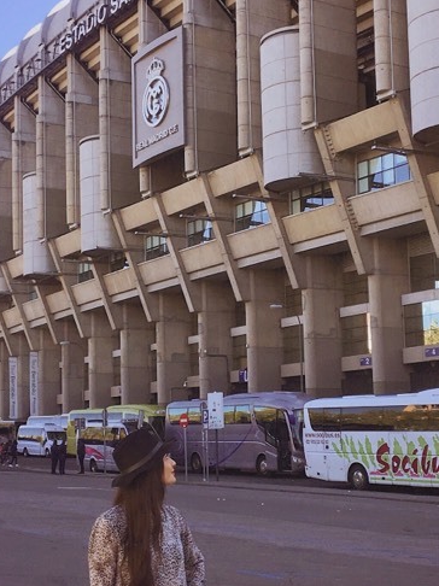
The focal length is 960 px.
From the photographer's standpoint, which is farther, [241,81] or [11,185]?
[11,185]

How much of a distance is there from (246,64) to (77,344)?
32.5 m

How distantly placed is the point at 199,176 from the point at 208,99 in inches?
170

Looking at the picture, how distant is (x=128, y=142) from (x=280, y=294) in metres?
15.0

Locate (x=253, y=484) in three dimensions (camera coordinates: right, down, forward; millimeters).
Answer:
(1283, 7145, 35927)

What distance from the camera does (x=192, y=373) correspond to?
60740 millimetres

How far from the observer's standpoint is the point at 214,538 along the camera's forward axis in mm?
16518

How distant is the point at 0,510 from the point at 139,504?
19.3 metres

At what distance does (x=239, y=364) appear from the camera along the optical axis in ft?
188

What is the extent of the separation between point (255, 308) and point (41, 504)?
96.7 ft

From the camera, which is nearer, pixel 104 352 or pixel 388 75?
pixel 388 75

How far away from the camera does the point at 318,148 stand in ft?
146

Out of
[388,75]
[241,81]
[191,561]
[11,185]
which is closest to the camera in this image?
[191,561]

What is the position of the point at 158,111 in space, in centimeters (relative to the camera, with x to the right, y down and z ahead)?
(-339, -1008, 5375)

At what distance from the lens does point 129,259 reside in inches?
2388

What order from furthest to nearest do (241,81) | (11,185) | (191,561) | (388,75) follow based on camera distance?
(11,185) > (241,81) > (388,75) > (191,561)

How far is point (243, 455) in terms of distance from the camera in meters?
42.2

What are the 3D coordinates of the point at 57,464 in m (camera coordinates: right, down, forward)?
(-7.69, 8.14, 45.43)

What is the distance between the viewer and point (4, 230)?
256ft

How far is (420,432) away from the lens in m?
30.4

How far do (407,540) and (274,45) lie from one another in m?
33.1

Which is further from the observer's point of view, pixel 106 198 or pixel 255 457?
pixel 106 198

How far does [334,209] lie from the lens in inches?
1793
